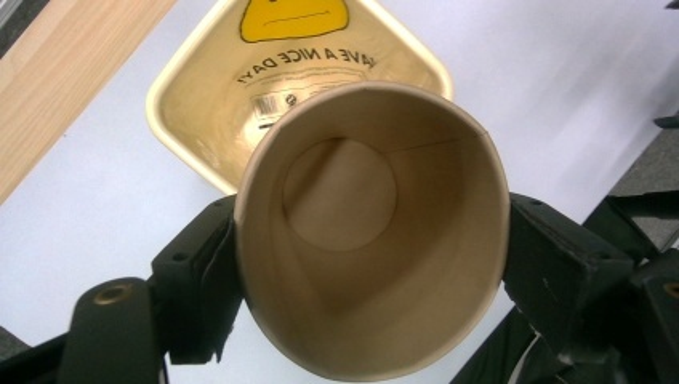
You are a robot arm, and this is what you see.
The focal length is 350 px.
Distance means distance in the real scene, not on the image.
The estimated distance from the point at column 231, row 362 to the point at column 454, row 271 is 36.2 centimeters.
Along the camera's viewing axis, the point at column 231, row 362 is 37.7 centimeters out.
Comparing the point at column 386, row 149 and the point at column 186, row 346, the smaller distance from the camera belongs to the point at column 186, row 346.
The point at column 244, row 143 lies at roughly 35.7 centimeters from the camera.
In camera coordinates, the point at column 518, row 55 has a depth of 38.1 centimeters.
